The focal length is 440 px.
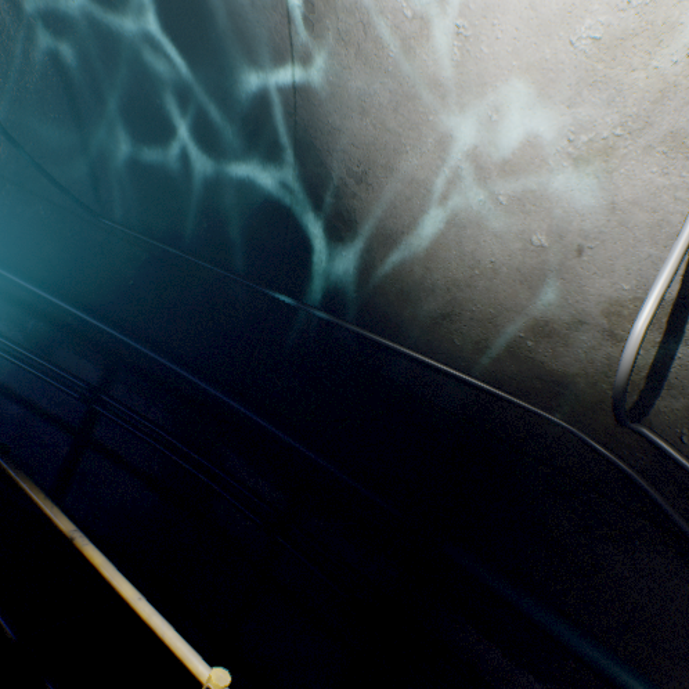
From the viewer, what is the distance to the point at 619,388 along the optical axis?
1647 millimetres

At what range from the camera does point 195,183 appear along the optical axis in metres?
2.86

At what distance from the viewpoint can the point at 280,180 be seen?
265cm

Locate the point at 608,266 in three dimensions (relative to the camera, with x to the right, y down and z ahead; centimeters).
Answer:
(104, -30, 184)

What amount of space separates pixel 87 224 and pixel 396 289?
91.9 inches

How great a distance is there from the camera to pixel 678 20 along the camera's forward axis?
4.59 ft

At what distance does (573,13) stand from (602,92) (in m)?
0.26

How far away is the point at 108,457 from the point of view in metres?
3.18

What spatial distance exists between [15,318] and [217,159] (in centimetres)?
206

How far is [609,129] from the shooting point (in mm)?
1659

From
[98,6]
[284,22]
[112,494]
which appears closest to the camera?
[284,22]

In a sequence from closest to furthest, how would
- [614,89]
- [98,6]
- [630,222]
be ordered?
1. [614,89]
2. [630,222]
3. [98,6]

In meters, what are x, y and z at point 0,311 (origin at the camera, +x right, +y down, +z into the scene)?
(-2.65, -0.24, 3.32)

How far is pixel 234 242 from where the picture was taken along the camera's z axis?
9.54 feet

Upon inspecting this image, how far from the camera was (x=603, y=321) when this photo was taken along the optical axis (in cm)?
191

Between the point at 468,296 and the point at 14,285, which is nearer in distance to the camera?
the point at 468,296

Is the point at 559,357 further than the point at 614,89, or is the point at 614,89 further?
the point at 559,357

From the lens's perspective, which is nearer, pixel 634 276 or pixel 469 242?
pixel 634 276

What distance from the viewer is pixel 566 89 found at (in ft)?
5.48

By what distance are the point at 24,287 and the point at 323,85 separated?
8.44 ft

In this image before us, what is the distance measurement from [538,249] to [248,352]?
1861 mm

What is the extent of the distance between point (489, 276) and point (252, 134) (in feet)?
5.03

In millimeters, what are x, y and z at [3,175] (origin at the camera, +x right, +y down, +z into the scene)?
(-2487, -1219, 3229)
